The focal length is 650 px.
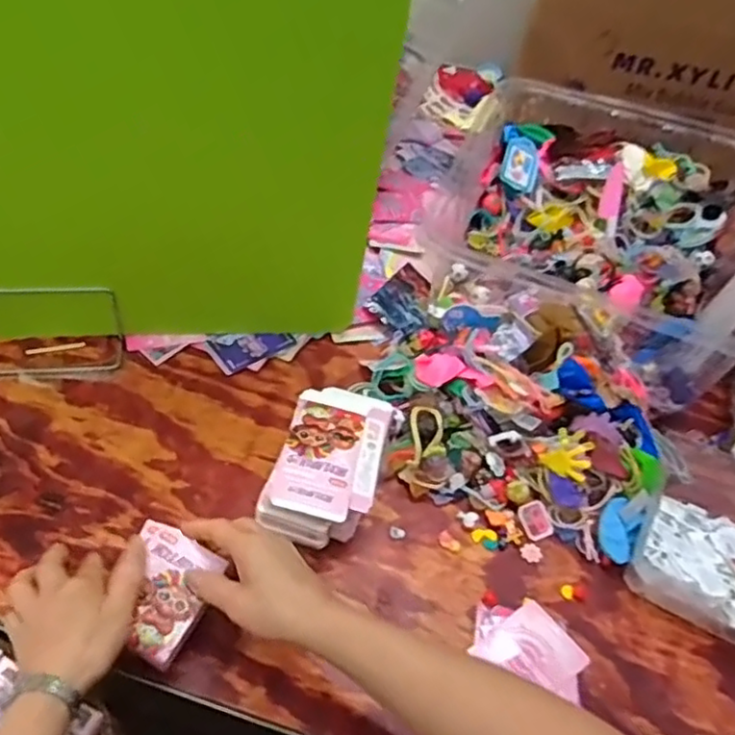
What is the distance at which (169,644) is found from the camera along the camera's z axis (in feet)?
1.483

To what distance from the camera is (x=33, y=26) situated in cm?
55.7

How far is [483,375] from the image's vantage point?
66.0cm

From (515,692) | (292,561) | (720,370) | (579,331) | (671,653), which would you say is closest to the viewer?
(515,692)

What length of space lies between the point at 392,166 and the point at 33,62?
20.94 inches

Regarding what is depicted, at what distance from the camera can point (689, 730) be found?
1.704ft

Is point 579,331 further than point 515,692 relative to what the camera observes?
Yes

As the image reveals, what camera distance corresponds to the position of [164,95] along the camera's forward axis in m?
0.604

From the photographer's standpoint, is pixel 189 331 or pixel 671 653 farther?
pixel 189 331

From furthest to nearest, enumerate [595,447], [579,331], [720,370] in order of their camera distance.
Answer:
[720,370] → [579,331] → [595,447]

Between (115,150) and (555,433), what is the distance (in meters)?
0.508

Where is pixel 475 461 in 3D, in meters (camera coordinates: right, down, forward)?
(0.100, 0.091, 0.634)

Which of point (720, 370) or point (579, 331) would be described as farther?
point (720, 370)

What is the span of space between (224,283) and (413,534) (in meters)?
0.335

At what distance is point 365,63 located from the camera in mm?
559

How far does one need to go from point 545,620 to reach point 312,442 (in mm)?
241

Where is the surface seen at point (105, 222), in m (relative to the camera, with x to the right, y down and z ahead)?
(-0.274, -0.149, 0.661)

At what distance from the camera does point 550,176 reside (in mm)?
853

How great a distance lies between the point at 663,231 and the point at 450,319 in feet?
0.987

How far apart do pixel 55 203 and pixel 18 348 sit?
6.28 inches

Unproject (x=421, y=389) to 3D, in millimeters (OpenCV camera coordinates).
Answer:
(49, 23, 639)

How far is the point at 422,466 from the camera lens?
2.054 ft

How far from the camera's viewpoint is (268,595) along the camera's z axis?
43.6cm
